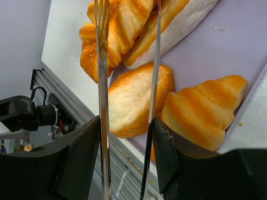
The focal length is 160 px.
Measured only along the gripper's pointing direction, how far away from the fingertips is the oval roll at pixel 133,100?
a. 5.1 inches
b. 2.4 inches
b
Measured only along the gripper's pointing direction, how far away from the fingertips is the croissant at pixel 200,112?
0.7 inches
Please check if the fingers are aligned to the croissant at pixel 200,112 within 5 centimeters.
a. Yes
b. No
b
